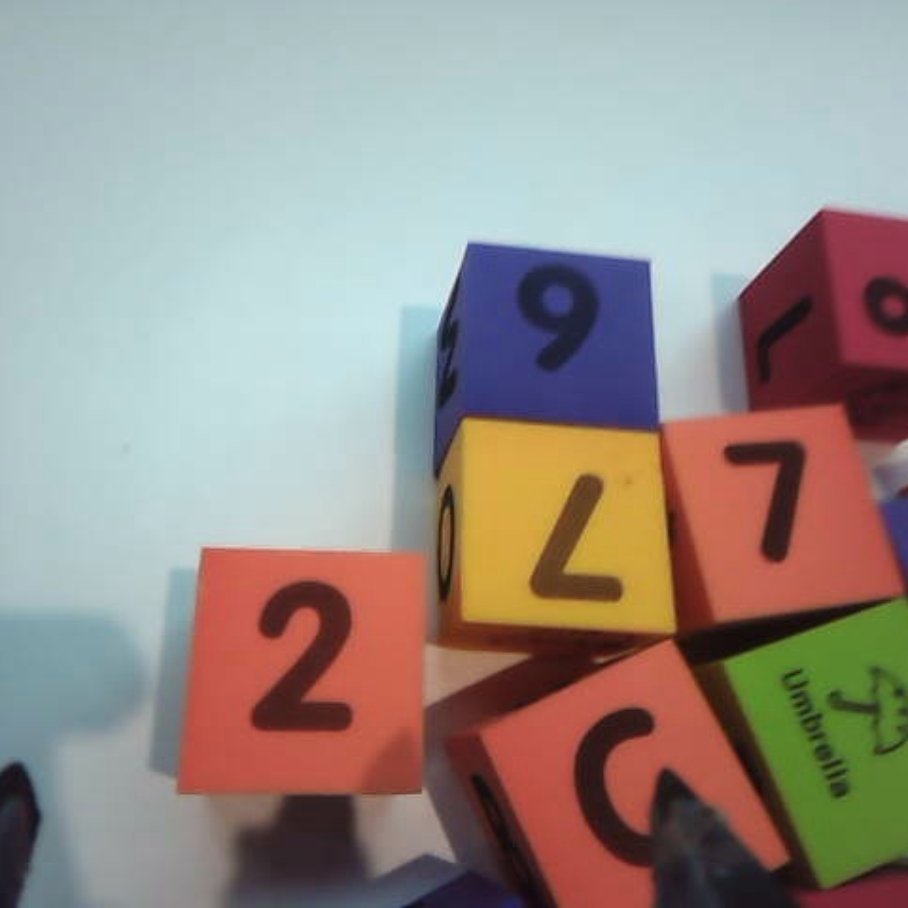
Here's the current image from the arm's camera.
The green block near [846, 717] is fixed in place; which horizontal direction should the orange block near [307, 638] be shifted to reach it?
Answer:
Right.
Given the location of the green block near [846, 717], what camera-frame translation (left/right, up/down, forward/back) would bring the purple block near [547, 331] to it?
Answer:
Right: 0.063 m, then down: 0.091 m, then back: 0.026 m.
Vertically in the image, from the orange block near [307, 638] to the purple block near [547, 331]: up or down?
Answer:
Up.
